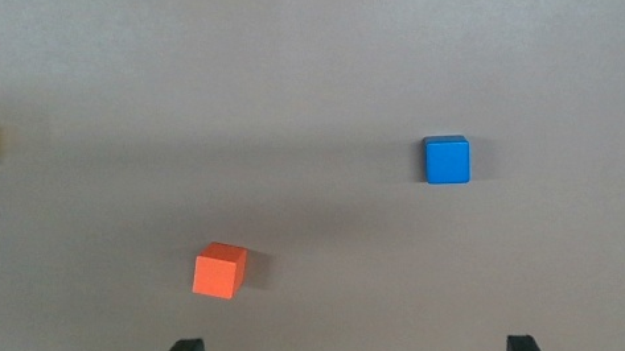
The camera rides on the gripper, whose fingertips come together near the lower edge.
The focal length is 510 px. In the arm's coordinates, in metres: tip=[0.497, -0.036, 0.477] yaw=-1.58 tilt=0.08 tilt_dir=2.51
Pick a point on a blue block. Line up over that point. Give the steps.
Blue block: at (445, 159)
Where the gripper would land: (396, 135)
Offset right in the picture ≈ 0.058 m
Offset up in the picture ≈ -0.021 m
Picture right, in the arm's axes = (cos(yaw), sin(yaw)) = (cos(-1.58), sin(-1.58)) = (-0.009, -1.000)
Picture up, in the arm's axes = (-sin(yaw), cos(yaw)) = (1.000, -0.009)
Move = offset right × picture right + offset up × picture up = 0.058 × (-0.009, -1.000) + (-0.021) × (1.000, -0.009) = (-0.022, -0.058) m
New position = tip + move = (0.497, -0.036) + (-0.022, -0.058) = (0.475, -0.094) m
Distance to move = √((-0.022)² + (-0.058)²) = 0.062 m
Lined up before the move (within 0.02 m)? 0.062 ≥ 0.02, so no
